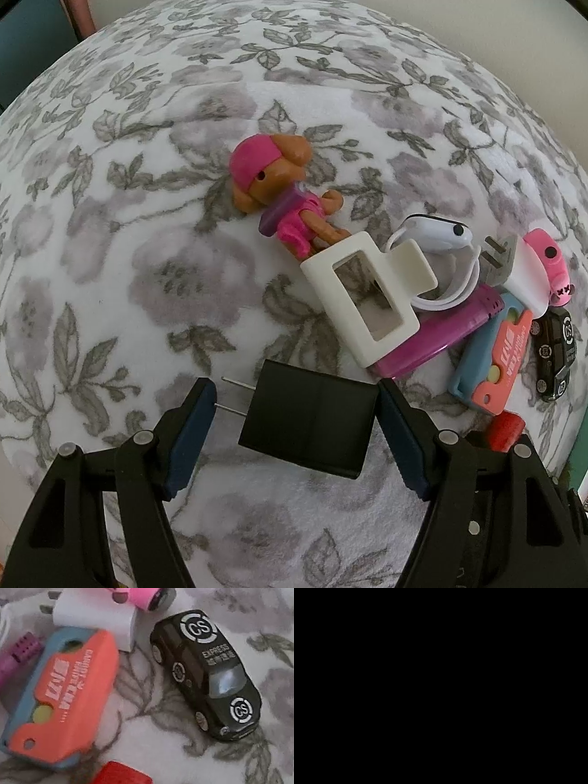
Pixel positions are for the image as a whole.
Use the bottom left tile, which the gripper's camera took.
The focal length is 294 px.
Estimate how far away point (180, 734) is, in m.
0.138
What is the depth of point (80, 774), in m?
0.133
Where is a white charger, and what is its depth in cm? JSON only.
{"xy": [93, 614], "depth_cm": 13.8}
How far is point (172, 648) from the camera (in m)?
0.136
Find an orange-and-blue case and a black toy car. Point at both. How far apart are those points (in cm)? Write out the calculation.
Orange-and-blue case: at (64, 703), depth ≈ 12.4 cm
Black toy car: at (208, 674), depth ≈ 12.2 cm
Difference in the image plane ≈ 6.3 cm
Depth difference = 12.4 - 12.2 = 0.2 cm
Straight-line distance = √(difference in the image plane² + depth difference²) = √(6.3² + 0.2²) = 6.3 cm
